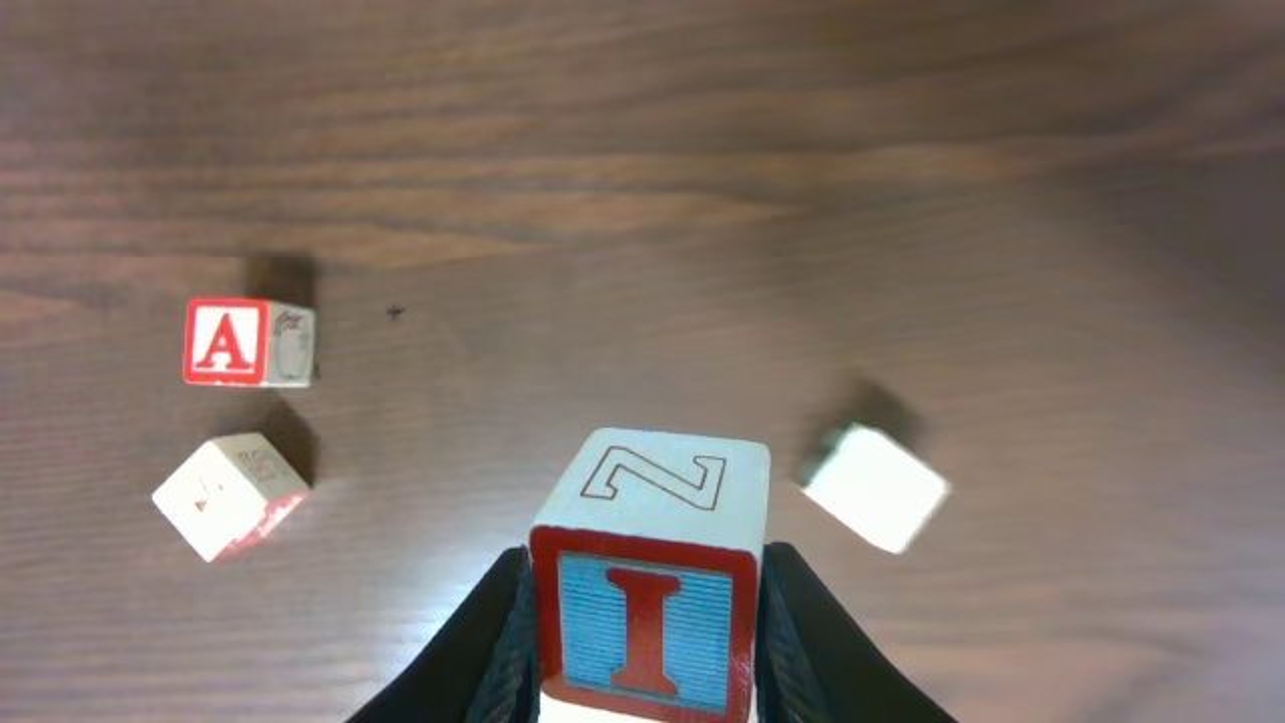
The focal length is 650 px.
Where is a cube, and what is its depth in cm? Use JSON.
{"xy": [247, 350], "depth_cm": 22.3}
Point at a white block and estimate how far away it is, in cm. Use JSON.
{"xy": [876, 489], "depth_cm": 21.1}
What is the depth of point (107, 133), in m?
0.262
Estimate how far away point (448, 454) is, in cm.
24.9
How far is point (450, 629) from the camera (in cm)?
7.2
